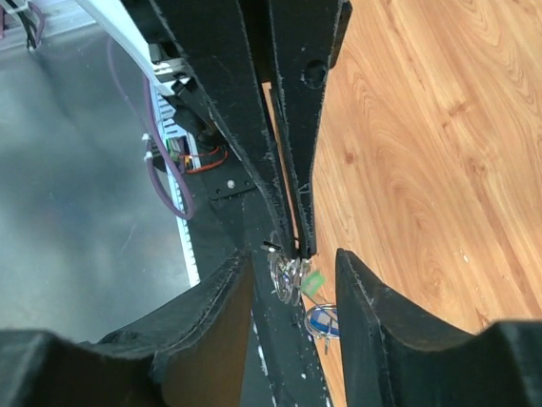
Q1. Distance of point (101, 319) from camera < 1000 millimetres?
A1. yes

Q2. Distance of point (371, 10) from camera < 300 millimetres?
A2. no

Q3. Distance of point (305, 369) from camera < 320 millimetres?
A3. no

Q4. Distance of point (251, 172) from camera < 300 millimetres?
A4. yes

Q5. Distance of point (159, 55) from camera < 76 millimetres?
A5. no

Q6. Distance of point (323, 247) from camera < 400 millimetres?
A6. no

